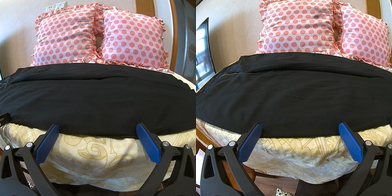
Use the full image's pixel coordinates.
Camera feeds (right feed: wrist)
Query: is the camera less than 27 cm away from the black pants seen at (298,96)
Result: Yes.
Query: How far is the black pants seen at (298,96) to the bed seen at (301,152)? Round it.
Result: Straight-line distance, the black pants seen at (298,96) to the bed seen at (301,152): 0.09 m.
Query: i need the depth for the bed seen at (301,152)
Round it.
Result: The camera is separated from the bed seen at (301,152) by 0.09 m.
